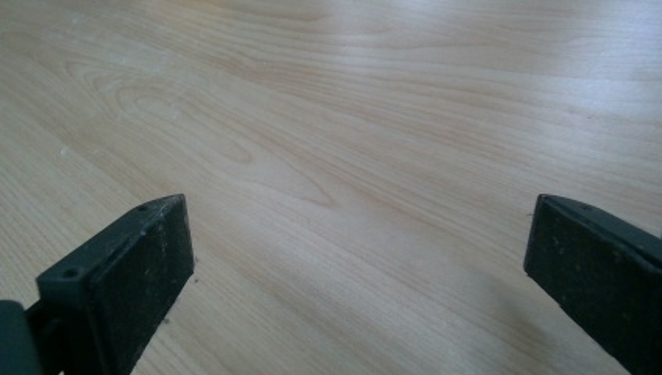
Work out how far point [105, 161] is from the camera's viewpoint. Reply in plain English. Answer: Point [105, 161] is at a depth of 17.8 centimetres.
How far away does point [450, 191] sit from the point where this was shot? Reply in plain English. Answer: The camera depth at point [450, 191] is 13.5 centimetres.
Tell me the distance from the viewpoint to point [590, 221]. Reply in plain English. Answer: From where the picture was taken, point [590, 221] is about 7.2 centimetres away.
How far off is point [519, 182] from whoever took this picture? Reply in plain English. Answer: The camera is separated from point [519, 182] by 13.3 centimetres.
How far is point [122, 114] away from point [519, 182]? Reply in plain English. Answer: The estimated distance from point [519, 182] to point [122, 114] is 21.5 centimetres.
